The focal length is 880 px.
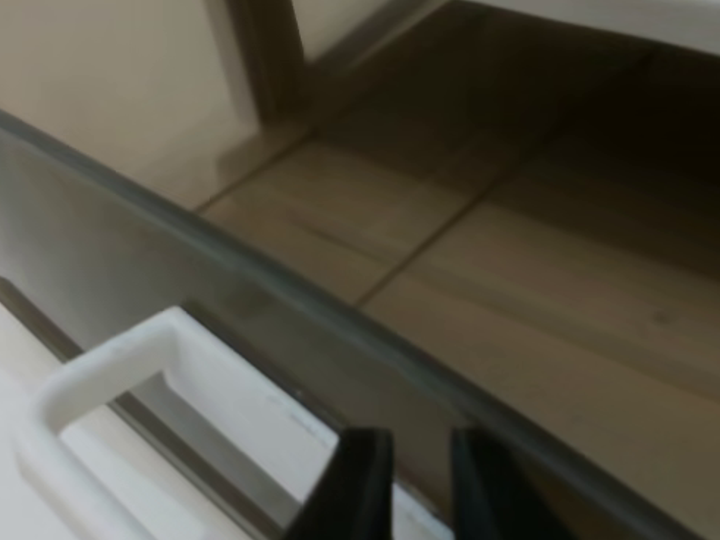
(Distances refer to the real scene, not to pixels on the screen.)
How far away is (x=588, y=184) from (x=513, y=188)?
0.083 ft

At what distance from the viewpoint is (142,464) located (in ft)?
0.776

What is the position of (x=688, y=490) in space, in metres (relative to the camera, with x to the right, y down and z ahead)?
(0.078, 0.052, 0.209)

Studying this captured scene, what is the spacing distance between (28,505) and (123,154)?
114 millimetres

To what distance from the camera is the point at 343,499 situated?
0.095 metres

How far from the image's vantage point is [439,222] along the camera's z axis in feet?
0.965

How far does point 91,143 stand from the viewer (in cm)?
27.8

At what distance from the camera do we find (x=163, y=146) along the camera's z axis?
30.2cm

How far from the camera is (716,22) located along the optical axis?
149 mm

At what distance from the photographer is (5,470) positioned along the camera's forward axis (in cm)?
23.6

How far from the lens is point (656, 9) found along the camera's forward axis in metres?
0.154

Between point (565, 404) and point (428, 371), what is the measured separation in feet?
0.412

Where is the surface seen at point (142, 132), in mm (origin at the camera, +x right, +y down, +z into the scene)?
(-72, -45, 295)

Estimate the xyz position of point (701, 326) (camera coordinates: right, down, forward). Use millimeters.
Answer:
(96, 16, 247)

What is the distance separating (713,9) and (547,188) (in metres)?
0.153

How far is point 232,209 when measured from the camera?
30.8 centimetres

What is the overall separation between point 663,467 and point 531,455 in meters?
0.124
